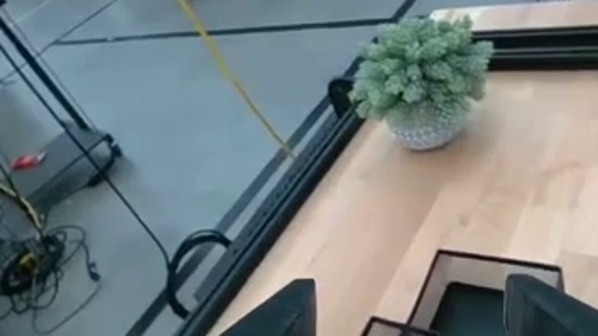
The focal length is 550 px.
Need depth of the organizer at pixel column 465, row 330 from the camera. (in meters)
0.431 m
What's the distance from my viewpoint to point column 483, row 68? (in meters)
0.571 m
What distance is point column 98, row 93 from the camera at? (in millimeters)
3860 mm
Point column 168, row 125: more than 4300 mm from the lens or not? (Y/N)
N
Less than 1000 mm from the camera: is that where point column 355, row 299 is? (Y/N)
Y
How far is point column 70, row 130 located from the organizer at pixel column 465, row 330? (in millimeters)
2941 mm
